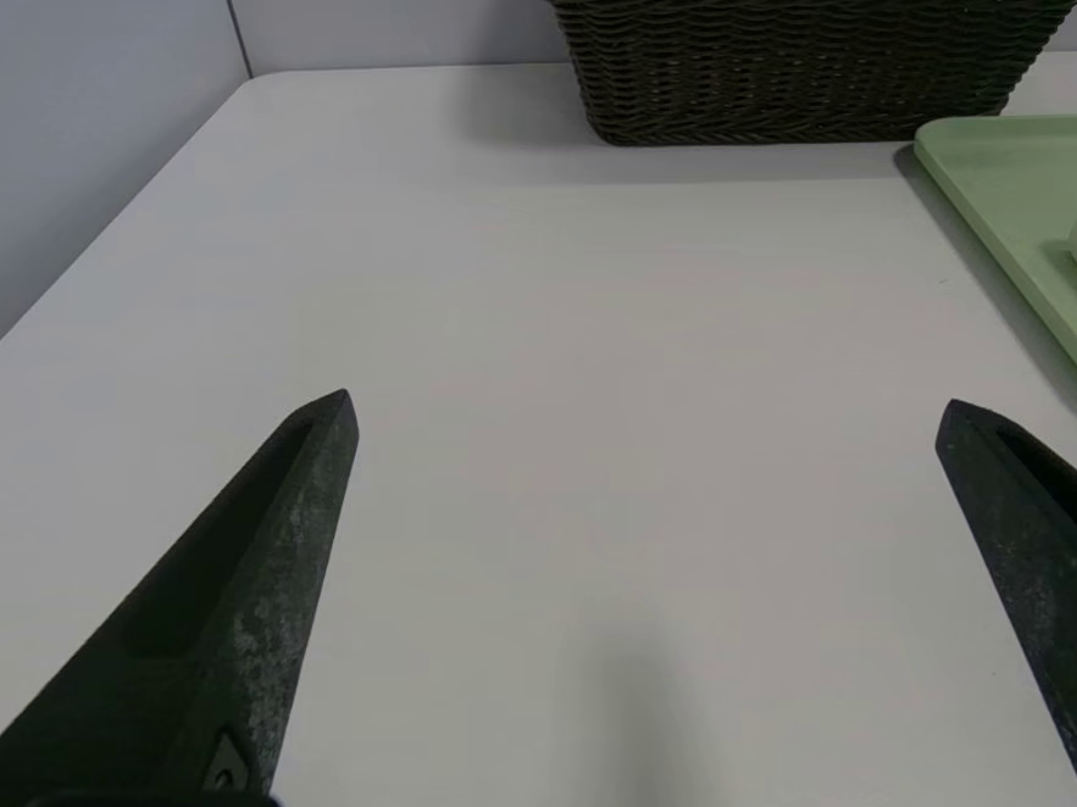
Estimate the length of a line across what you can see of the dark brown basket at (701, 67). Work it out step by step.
True size ≈ 23.8 cm
Edges: (576, 70), (1025, 70)
Apparent size = 1025 − 576 = 449 px
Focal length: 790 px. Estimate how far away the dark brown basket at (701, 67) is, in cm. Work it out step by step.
Depth = focal length × true size ÷ apparent size = 790 × 23.8 ÷ 449 = 41.9 cm
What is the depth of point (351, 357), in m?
0.307
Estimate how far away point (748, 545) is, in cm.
22.9
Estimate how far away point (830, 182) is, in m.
0.408
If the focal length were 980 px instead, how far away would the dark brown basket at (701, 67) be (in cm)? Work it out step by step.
Depth = focal length × true size ÷ apparent size = 980 × 23.8 ÷ 449 = 51.9 cm
